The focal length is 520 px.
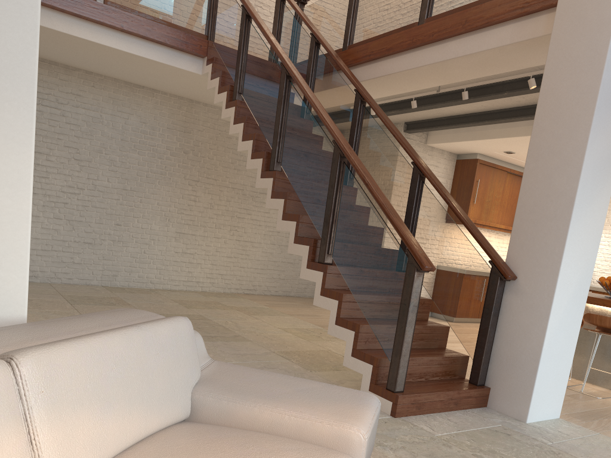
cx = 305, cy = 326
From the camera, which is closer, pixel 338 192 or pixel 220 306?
pixel 338 192

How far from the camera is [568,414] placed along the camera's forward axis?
4.20 m

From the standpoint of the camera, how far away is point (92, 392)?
149 cm

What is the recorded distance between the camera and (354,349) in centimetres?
389

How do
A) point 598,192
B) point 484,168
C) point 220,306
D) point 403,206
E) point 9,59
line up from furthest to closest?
point 484,168 > point 220,306 > point 403,206 > point 598,192 > point 9,59

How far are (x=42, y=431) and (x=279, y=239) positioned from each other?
26.1 ft

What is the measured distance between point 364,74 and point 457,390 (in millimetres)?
3738

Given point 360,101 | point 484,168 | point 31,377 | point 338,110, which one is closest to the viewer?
point 31,377

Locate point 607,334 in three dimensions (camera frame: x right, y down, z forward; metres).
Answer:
(3.11, 0.09, 5.36)

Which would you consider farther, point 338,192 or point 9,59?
point 338,192

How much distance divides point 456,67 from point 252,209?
174 inches

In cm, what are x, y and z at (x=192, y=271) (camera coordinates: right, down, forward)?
(-180, -88, 830)

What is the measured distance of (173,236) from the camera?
8016 millimetres

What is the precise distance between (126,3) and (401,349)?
5.02 meters

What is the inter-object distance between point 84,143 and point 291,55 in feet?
9.92

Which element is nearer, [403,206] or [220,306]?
[403,206]

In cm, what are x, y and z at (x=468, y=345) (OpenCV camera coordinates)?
(131, 16, 418)

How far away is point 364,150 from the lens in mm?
5259

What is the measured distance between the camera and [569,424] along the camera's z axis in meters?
3.95

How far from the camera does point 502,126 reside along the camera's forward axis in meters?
7.24

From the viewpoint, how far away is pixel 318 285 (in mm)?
4275

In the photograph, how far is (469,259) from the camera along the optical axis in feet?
13.7

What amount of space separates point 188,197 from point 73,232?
5.81 ft
